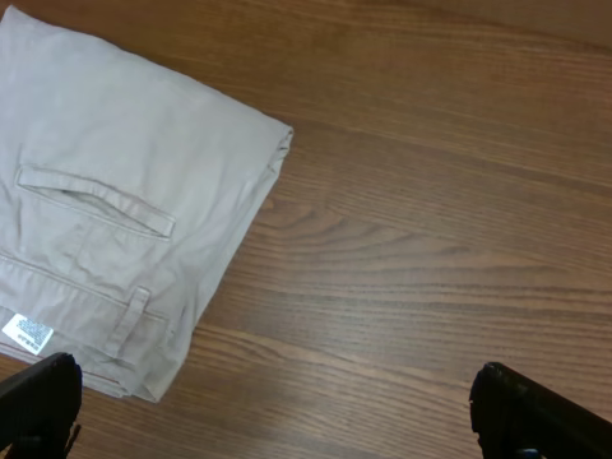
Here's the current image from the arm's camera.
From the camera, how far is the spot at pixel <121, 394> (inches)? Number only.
12.5
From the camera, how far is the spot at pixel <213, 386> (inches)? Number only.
13.4
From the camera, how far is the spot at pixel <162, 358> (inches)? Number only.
12.5
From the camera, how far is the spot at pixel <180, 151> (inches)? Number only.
13.1
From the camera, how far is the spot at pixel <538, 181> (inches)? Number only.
16.5
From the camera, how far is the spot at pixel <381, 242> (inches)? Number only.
15.2
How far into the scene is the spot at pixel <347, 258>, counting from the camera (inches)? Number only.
15.0
